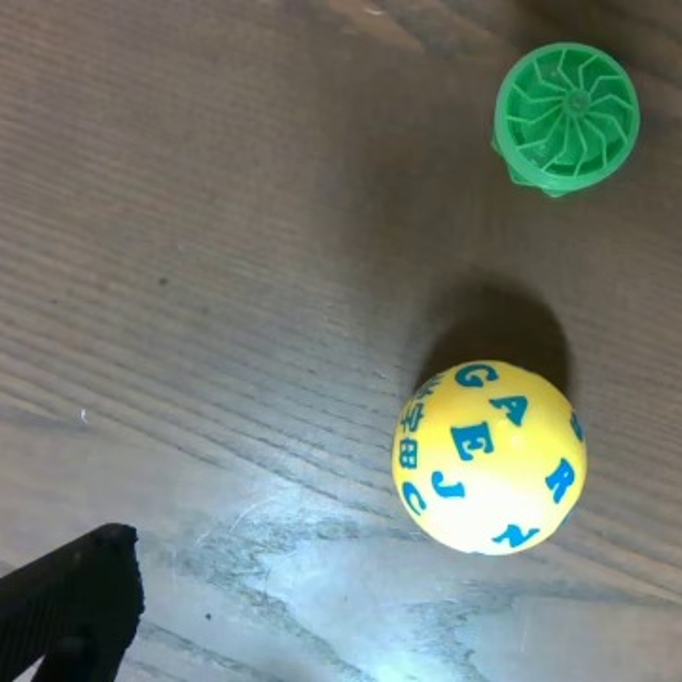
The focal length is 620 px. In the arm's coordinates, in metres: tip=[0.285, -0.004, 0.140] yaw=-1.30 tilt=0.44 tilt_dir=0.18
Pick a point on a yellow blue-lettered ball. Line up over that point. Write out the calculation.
Yellow blue-lettered ball: at (489, 436)
Where the gripper would land: (409, 442)
Error right in the image: about 0.024 m
Error up in the image: about 0.004 m
Image right, in the arm's axes = (cos(yaw), sin(yaw)) = (cos(-1.30), sin(-1.30)) = (0.267, -0.964)
Image up, in the arm's axes = (-sin(yaw), cos(yaw)) = (0.964, 0.267)
Move = error right * image right + error up * image up = 0.024 * (0.267, -0.964) + 0.004 * (0.964, 0.267) = (0.010, -0.022) m
New position = tip + move = (0.285, -0.004) + (0.010, -0.022) = (0.295, -0.026) m
Length of the move = sqrt(0.010^2 + (-0.022)^2) = 0.024 m
Lined up to begin with (within 0.02 m)? 0.024 >= 0.02, so no
